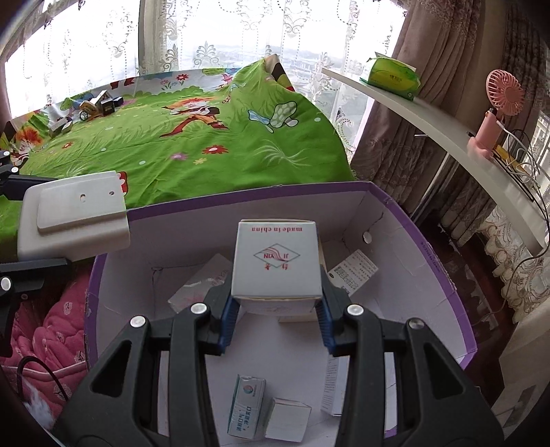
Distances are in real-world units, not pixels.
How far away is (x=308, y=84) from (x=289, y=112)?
0.464 meters

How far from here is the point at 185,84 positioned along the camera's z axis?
1.770ft

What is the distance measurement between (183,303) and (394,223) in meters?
0.255

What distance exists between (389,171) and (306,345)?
3.120 ft

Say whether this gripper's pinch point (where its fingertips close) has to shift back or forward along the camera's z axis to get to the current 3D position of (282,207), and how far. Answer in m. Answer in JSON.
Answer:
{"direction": "forward", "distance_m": 0.103}

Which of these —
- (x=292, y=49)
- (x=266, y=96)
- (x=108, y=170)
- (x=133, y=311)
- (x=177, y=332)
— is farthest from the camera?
(x=292, y=49)

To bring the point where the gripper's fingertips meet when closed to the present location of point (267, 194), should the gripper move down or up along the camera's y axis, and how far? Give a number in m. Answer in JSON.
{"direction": "up", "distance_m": 0.056}

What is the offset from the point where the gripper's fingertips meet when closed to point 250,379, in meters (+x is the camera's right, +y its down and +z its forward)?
(-0.027, 0.120, 0.024)

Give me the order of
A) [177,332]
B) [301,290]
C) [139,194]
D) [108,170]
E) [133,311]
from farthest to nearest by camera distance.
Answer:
[108,170]
[139,194]
[133,311]
[301,290]
[177,332]

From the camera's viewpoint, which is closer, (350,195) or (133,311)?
(133,311)

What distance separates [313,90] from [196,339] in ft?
2.647

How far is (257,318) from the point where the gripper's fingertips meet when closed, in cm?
13.3

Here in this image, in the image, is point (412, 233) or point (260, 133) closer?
point (412, 233)

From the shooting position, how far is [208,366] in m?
0.176

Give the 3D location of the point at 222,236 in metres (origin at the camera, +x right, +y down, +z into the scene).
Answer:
(-0.064, 0.026, 0.237)

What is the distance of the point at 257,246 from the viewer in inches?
3.91

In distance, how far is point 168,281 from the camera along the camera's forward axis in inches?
9.31

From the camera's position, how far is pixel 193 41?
495 millimetres

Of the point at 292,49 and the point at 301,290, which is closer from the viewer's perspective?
the point at 301,290

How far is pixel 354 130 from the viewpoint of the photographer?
35.27 inches

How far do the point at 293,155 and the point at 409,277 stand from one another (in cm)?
22.0

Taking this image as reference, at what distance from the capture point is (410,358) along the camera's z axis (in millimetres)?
49

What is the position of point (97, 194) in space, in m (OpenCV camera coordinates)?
(-0.109, -0.012, 0.093)

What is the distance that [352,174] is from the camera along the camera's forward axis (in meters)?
0.283

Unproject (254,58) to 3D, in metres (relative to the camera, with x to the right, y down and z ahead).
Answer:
(-0.083, -0.542, 0.591)

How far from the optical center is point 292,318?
215mm

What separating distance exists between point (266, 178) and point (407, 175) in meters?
0.977
